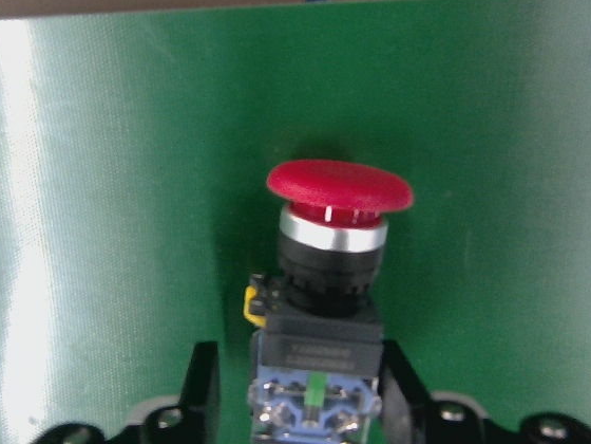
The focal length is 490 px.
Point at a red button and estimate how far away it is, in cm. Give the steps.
Position in the image: (341, 191)
Opposite edges: (267, 186), (412, 202)
Apparent size = √((412 − 267)² + (202 − 186)²) = 146 px
Physical size ≈ 4.0 cm
Depth = focal length × physical size ÷ apparent size = 490 × 4.0 ÷ 146 = 13.4 cm
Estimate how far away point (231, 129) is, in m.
0.148
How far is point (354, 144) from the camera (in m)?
0.150
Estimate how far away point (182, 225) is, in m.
0.154
